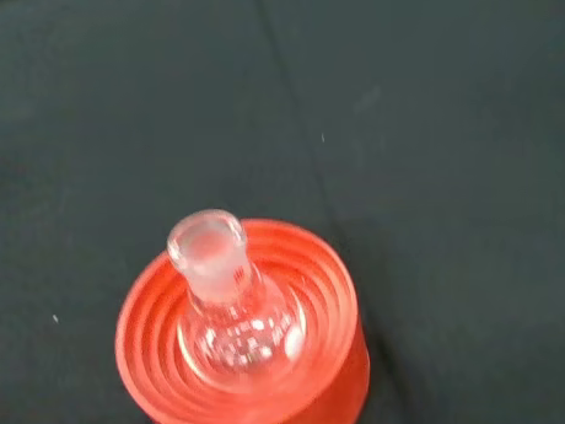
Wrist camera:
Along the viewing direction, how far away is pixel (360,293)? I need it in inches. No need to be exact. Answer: 14
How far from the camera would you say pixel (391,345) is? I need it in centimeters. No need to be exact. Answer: 33
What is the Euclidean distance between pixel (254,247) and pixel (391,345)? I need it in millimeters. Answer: 75
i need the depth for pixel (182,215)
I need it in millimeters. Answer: 394
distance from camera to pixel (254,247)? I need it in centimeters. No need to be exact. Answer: 31
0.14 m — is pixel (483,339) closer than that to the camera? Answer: no
